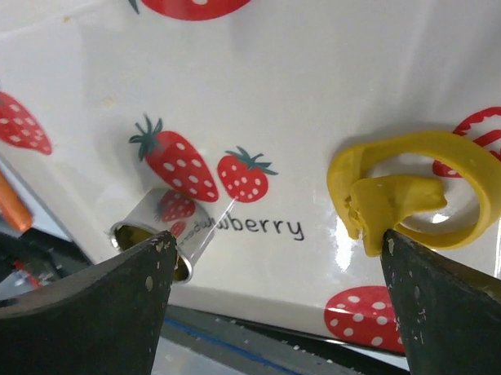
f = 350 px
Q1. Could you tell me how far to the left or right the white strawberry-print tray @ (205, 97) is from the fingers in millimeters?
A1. 36 millimetres to the left

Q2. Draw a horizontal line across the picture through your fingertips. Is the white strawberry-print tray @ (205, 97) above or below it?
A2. above

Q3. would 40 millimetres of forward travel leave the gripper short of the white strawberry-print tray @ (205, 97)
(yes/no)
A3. yes

